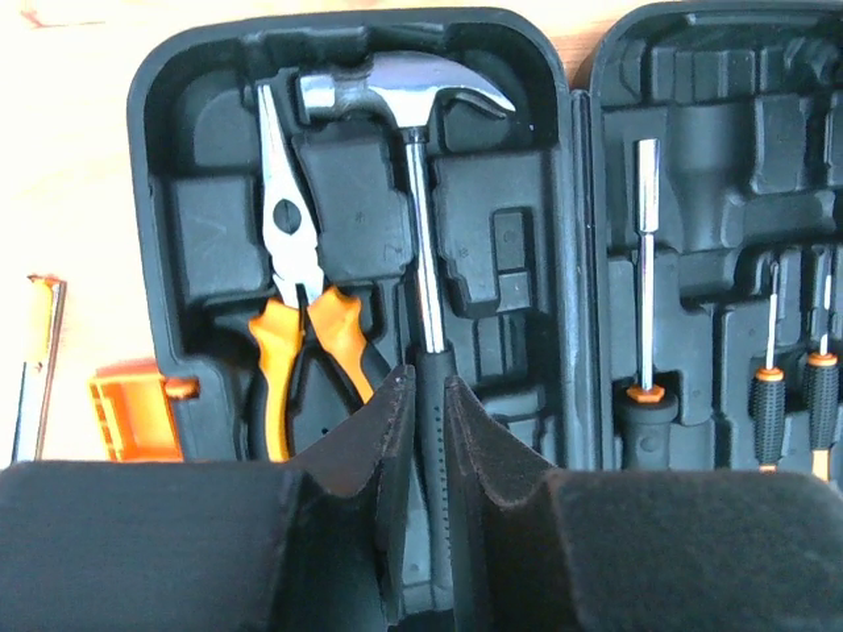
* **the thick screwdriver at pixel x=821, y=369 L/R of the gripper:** right
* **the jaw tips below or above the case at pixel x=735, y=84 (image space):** below
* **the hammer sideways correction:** 1.2 cm left
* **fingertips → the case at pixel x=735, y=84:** 18.2 cm
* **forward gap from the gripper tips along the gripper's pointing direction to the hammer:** 8.6 cm
